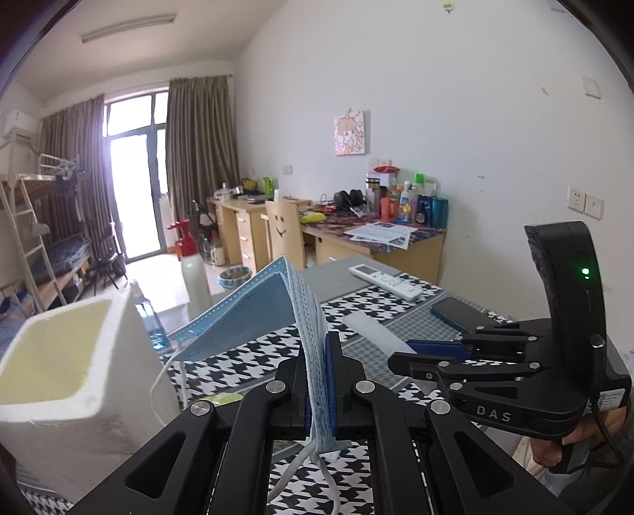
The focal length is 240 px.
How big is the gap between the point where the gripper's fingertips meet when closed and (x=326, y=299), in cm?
36.2

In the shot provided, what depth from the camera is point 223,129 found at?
3.030 metres

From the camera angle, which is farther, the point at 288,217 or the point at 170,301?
the point at 170,301

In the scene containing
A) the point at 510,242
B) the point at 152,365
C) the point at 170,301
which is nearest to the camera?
the point at 152,365

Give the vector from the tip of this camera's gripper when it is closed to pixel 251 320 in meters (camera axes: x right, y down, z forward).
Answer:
(-0.043, -0.007, 0.017)

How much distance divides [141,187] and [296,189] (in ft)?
8.394

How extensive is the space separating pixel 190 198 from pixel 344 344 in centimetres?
356.0

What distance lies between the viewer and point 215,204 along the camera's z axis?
283.5 centimetres

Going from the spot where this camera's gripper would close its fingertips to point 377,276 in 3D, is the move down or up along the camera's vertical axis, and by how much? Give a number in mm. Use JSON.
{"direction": "up", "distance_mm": 34}

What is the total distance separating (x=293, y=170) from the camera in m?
2.135

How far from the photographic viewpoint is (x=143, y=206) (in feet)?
9.420

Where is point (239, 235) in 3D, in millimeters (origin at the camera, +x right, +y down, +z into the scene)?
(-703, -361, 2069)

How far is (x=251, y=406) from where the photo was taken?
68 mm

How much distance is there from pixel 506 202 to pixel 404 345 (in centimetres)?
103.9

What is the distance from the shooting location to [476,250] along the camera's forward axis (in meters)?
0.990

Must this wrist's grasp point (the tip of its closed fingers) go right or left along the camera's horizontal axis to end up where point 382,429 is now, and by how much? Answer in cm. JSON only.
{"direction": "right", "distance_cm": 1.8}

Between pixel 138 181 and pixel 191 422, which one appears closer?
pixel 191 422

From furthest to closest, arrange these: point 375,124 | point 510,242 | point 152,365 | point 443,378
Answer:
point 375,124 > point 510,242 > point 152,365 > point 443,378

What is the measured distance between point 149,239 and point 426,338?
3951 millimetres

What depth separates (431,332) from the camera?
376 mm

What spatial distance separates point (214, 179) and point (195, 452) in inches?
151.98

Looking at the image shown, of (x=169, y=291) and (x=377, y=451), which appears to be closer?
(x=377, y=451)

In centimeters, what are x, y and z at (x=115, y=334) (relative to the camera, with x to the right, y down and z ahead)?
(-14.9, 4.3, 12.9)

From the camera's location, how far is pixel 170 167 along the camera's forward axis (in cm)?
277.8

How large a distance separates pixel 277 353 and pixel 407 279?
368 millimetres

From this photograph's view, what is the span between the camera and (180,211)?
3.056 m

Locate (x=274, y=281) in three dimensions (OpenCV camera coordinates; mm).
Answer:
(-23, 3, 125)
